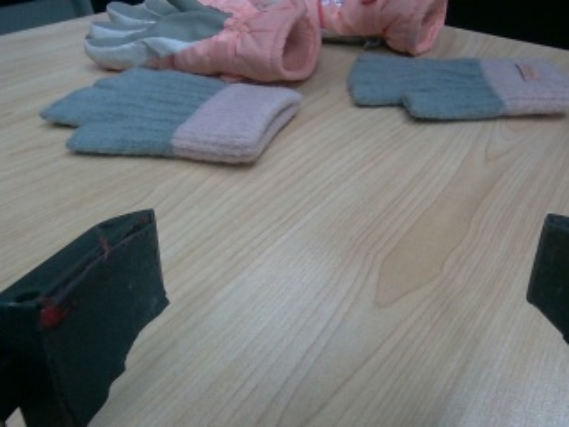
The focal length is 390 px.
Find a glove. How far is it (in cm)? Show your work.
Location: (148, 112)
Edges: (51, 106), (287, 122)
Span in pixels = sqrt((287 - 51)^2 + (122 - 106)^2) = 237 px
True span ≈ 15.6 cm
Depth = focal length * true span / span in pixels = 390 * 15.6 / 237 = 25.7 cm
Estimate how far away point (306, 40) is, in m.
0.314
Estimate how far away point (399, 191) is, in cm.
20.2
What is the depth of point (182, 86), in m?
0.267
